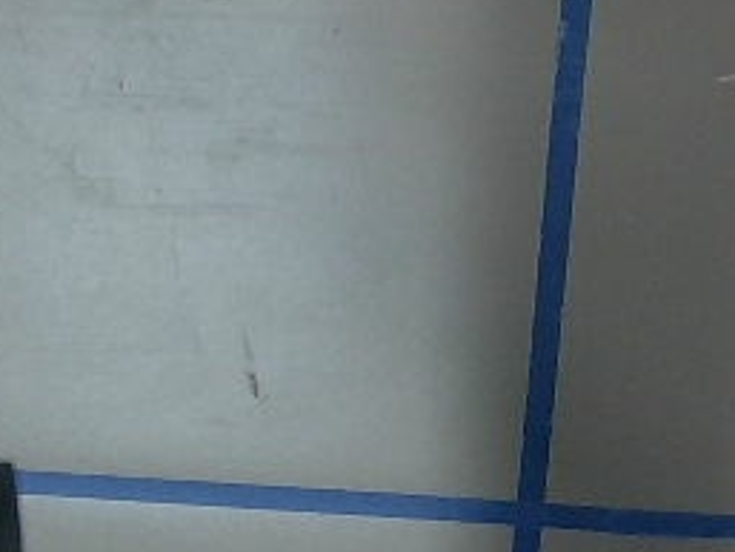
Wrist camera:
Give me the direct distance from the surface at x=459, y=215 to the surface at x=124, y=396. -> 5.4 in.
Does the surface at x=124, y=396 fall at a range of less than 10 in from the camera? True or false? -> False.
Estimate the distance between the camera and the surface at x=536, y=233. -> 18.2 in.
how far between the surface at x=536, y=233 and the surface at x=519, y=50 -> 2.5 in.
